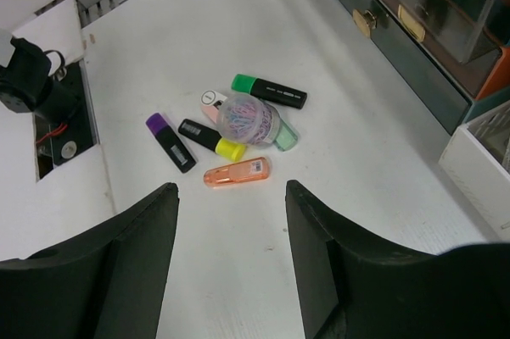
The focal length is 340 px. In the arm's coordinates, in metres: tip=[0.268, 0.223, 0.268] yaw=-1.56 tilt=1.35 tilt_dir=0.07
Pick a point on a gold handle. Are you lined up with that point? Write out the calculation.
Gold handle: pixel (365, 20)
Where the gripper would land if it went straight down: (304, 262)
Offset right in the picture ≈ 0.103 m
Offset up in the picture ≈ 0.255 m
Picture right, in the arm's axes = (cos(yaw), sin(yaw)) = (cos(-1.56), sin(-1.56)) = (0.011, -1.000)
Picture up, in the arm's axes = (-sin(yaw), cos(yaw)) = (1.000, 0.011)
Move = offset right × picture right + offset up × picture up = 0.103 × (0.011, -1.000) + 0.255 × (1.000, 0.011) = (0.256, -0.100) m
New position = tip + move = (0.268, 0.223) + (0.256, -0.100) = (0.524, 0.123) m
Length of the move = √(0.256² + (-0.100)²) = 0.275 m
Lined up (within 0.02 m)? 0.275 ≥ 0.02, so no
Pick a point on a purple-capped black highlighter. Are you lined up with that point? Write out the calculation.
Purple-capped black highlighter: pixel (165, 135)
Where the gripper would land if it went straight down: (304, 262)
Offset right in the picture ≈ -0.174 m
Offset up in the picture ≈ 0.175 m
Picture right, in the arm's axes = (cos(yaw), sin(yaw)) = (cos(-1.56), sin(-1.56)) = (0.011, -1.000)
Picture up, in the arm's axes = (-sin(yaw), cos(yaw)) = (1.000, 0.011)
Move = offset right × picture right + offset up × picture up = -0.174 × (0.011, -1.000) + 0.175 × (1.000, 0.011) = (0.173, 0.176) m
New position = tip + move = (0.268, 0.223) + (0.173, 0.176) = (0.441, 0.399) m
Length of the move = √(0.173² + 0.176²) = 0.247 m
Lined up (within 0.02 m)? 0.247 ≥ 0.02, so no
